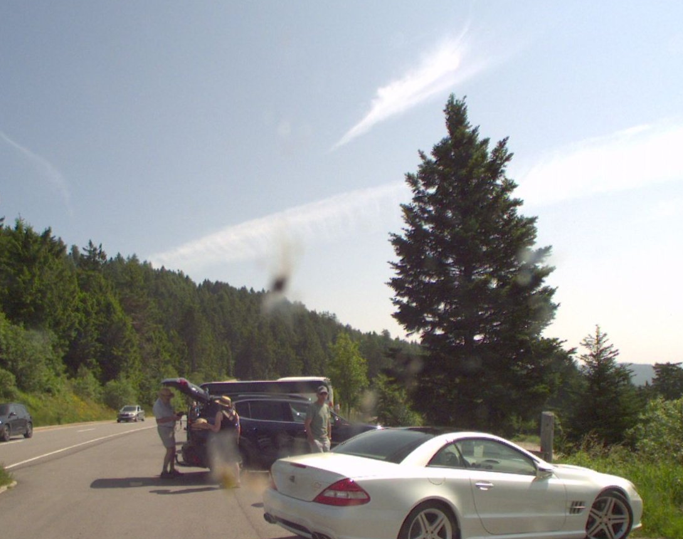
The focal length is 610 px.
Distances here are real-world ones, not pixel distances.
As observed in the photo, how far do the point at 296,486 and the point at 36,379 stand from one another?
51021 mm

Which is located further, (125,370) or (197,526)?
(125,370)

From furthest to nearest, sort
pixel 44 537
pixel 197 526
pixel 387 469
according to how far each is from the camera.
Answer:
pixel 197 526 → pixel 44 537 → pixel 387 469

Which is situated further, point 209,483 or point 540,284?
point 540,284

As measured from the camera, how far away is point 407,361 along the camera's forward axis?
2094 centimetres

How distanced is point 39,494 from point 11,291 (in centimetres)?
5288

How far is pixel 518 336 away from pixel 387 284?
5.78m

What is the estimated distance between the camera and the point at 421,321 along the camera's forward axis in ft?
67.7

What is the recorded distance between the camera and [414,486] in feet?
18.1

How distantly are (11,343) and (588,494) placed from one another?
48.7 m

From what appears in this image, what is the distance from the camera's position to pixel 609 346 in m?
30.4

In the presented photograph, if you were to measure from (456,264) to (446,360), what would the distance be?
3051mm

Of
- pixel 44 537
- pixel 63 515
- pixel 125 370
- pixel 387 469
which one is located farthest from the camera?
pixel 125 370

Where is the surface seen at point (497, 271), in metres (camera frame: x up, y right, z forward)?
(-0.20, 4.75, 20.63)

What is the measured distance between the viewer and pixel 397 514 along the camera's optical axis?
5.33 m

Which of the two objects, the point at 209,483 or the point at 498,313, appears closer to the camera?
the point at 209,483

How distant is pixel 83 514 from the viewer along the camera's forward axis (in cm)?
723

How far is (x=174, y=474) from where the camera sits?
11.4 meters

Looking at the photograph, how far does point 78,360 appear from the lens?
71934mm

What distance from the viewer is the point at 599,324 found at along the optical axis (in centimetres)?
3026

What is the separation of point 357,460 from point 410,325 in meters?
16.2

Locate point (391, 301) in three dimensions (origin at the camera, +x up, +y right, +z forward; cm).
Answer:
(-110, 155, 2079)

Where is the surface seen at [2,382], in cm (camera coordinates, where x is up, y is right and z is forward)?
(-775, -2498, 4108)
